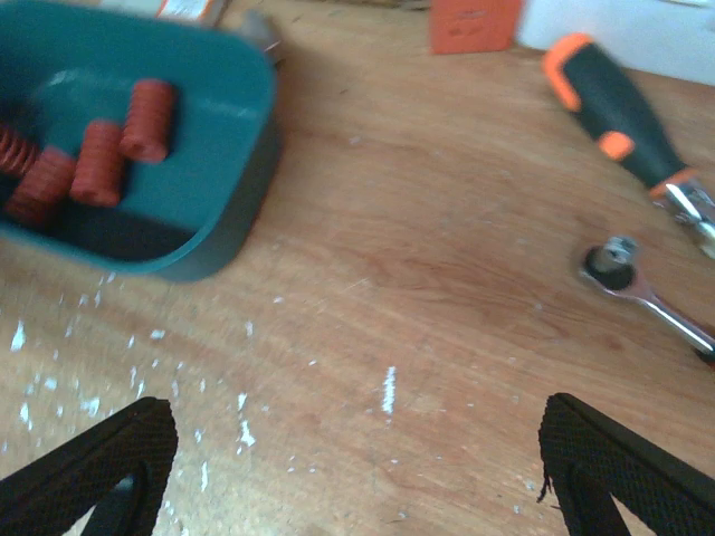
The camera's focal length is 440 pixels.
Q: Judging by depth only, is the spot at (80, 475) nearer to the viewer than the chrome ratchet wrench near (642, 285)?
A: Yes.
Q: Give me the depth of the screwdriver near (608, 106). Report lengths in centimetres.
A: About 26.7 centimetres.
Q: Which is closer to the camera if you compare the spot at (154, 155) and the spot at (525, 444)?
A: The spot at (525, 444).
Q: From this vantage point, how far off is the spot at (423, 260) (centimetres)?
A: About 28.1 centimetres.
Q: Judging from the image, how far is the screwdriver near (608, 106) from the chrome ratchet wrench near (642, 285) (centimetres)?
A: About 11.2 centimetres.
